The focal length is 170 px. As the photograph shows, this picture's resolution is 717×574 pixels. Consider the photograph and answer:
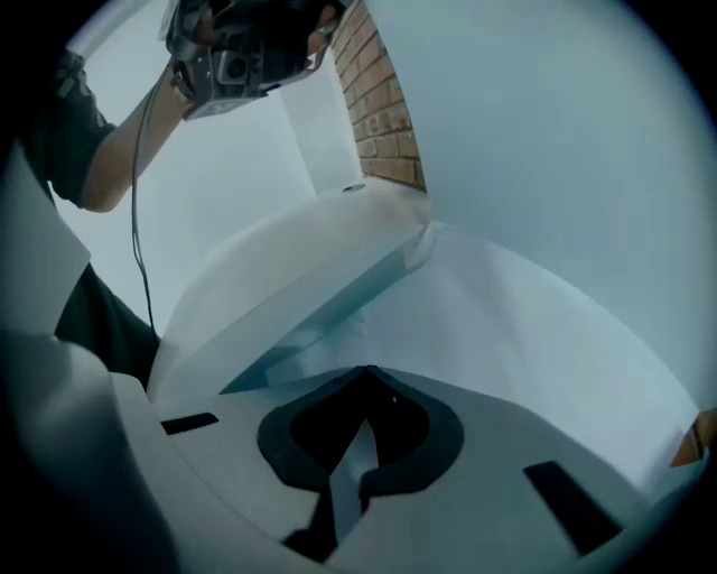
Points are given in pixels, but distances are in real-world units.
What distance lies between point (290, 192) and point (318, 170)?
0.13m

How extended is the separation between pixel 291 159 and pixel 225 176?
0.785ft

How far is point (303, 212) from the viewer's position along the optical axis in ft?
1.35

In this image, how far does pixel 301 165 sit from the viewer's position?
52.3 centimetres

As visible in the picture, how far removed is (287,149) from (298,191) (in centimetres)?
15.8

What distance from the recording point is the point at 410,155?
0.989 ft

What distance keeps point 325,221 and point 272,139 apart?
1.505 ft

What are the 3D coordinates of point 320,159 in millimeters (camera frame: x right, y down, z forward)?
(-156, -463, 527)

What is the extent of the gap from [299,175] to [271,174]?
0.338ft

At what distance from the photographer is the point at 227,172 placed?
0.42 meters

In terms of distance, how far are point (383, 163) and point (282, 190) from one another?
15.24 inches

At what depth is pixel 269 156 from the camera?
0.46m

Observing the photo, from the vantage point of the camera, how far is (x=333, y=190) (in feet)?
1.66

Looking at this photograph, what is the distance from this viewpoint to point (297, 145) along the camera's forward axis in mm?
471

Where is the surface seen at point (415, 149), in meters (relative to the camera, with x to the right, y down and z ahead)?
(0.104, -0.277, 0.281)

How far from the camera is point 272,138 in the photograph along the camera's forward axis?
0.43 m

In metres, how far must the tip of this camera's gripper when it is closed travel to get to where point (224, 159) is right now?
0.72

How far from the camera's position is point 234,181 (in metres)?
0.45

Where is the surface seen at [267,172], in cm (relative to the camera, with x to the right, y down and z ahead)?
(-34.4, -40.8, 49.1)
